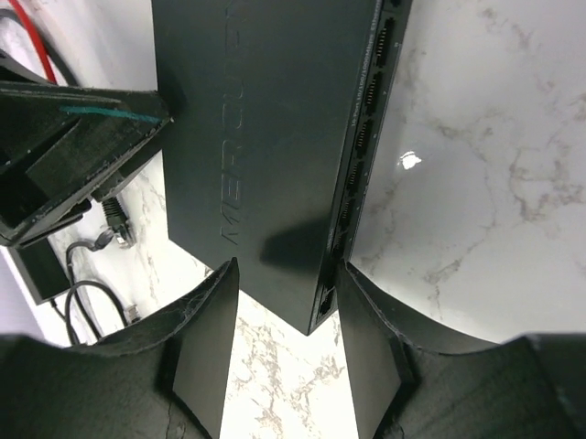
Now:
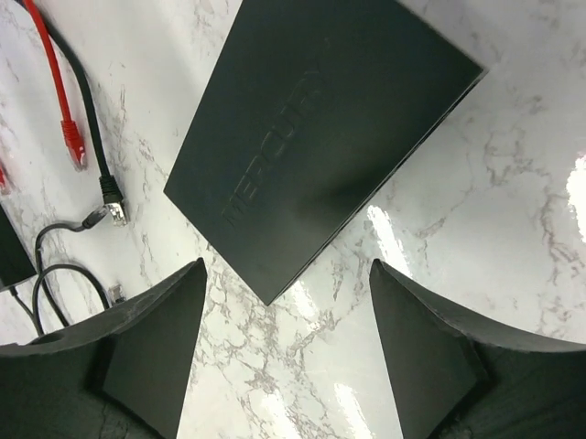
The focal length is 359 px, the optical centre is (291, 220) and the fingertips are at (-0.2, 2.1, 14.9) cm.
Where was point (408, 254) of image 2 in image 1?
[417, 301]
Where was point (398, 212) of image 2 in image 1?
[401, 249]
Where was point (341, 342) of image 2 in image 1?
[348, 393]
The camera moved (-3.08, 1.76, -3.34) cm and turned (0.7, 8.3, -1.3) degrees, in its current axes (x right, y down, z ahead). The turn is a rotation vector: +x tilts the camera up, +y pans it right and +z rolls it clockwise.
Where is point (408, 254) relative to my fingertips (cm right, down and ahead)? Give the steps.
Same point in image 1: (417, 301)
Lens distortion: small
Without the rotation = (417, 301) rotated by (-0.7, -8.3, 1.3) degrees = (359, 305)
Parallax in y = 305 - 254 = 51 px
Pixels from centre = 305 - 220 = 85 px
Depth = (focal length * move down - pixels from centre * move ahead) / parallax = (359 * 1.76 - 85 * (-3.34)) / 51 = (631.84 - (-283.9)) / 51 = 915.74 / 51 = 18.0 cm
Right of the camera = (x - centre x) * depth / focal length = (408 - 291) * 18.0 / 359 = 5.9 cm
Down from the camera = (y - centre y) * depth / focal length = (254 - 220) * 18.0 / 359 = 1.7 cm
From the fingertips = (right, down, depth) - fingertips = (5.9, 1.7, 18.0) - (-0.2, 2.1, 14.9) = (6.1, -0.4, 3.1) cm
Between the fingers? no
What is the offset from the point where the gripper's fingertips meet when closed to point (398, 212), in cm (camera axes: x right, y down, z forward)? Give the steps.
Same point in image 1: (401, 249)
Lens distortion: small
Without the rotation = (401, 249) rotated by (-0.7, -8.3, 1.3) degrees = (346, 254)
Parallax in x = 346 - 398 = -52 px
Pixels from centre = 346 - 291 = 55 px
Depth = (focal length * move right - pixels from centre * move ahead) / parallax = (359 * (-3.08) - 55 * (-3.34)) / (-52) = (-1105.72 - (-183.7)) / (-52) = -922.02 / (-52) = 17.7 cm
Right of the camera = (x - centre x) * depth / focal length = (398 - 291) * 17.7 / 359 = 5.3 cm
Down from the camera = (y - centre y) * depth / focal length = (212 - 220) * 17.7 / 359 = -0.4 cm
From the fingertips = (right, down, depth) - fingertips = (5.3, -0.4, 17.7) - (-0.2, 2.1, 14.9) = (5.5, -2.5, 2.8) cm
Between the fingers? no
